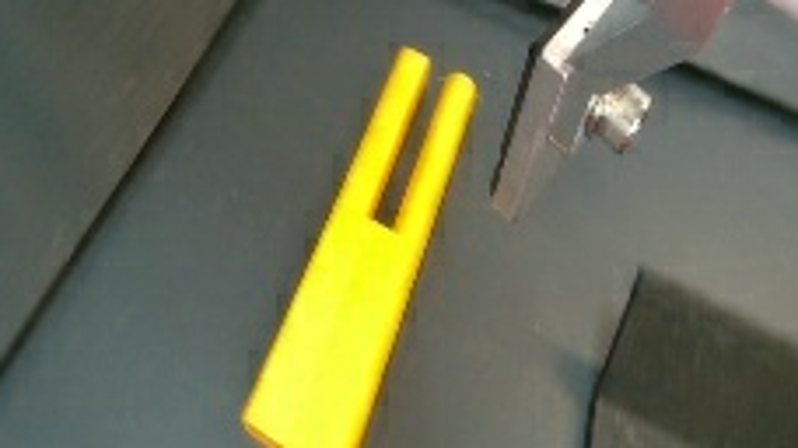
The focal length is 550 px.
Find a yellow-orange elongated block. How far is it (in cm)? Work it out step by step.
Location: (313, 400)
Edges: (316, 250), (412, 282)
Size in pixels = sqrt((412 - 316)**2 + (282 - 250)**2) = 101 px
True size ~ 3.9 cm
Distance = focal length * true size / size in pixels = 550 * 3.9 / 101 = 21.2 cm
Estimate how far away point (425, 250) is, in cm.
23.8
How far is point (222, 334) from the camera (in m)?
0.219
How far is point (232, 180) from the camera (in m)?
0.251
